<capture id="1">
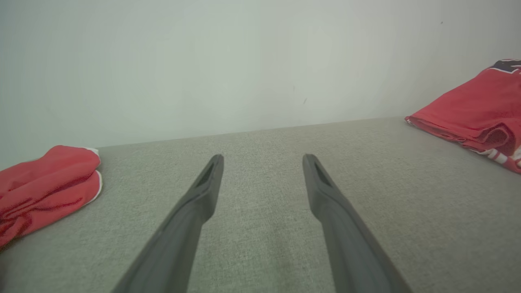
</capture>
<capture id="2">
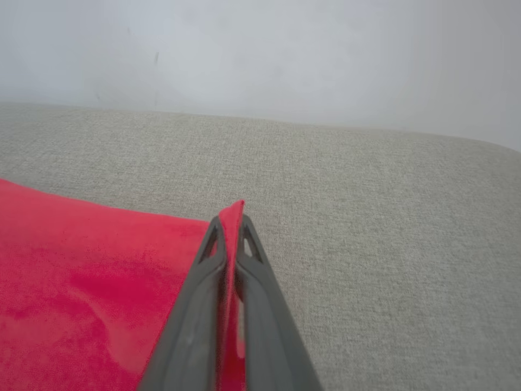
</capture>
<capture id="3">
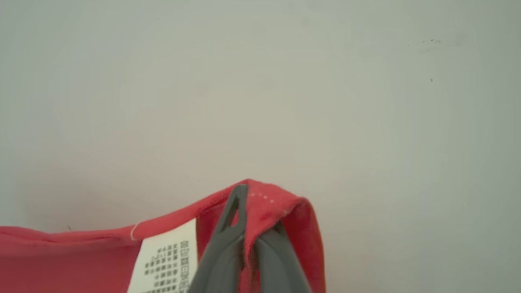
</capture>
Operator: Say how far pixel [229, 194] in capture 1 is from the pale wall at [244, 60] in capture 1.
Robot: 35 centimetres
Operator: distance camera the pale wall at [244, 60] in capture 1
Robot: 44 centimetres
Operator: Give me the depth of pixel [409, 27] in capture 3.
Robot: 20 centimetres
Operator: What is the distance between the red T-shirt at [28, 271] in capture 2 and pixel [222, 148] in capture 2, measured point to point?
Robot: 16 centimetres
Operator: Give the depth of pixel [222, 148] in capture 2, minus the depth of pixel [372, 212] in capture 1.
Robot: 6 centimetres
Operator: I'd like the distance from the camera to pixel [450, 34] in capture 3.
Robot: 19 centimetres
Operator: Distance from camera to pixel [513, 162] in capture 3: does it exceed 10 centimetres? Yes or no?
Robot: Yes
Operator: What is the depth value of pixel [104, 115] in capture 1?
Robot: 42 centimetres
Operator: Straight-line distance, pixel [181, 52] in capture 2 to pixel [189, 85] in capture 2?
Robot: 5 centimetres
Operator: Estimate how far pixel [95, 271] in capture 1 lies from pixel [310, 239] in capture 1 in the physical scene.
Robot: 16 centimetres
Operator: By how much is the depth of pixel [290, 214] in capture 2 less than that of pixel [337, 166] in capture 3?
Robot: 4 centimetres
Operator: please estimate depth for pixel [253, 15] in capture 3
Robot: 24 centimetres
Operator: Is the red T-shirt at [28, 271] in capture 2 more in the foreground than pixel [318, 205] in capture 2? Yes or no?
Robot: Yes
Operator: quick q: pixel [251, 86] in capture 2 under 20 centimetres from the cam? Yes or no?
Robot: No
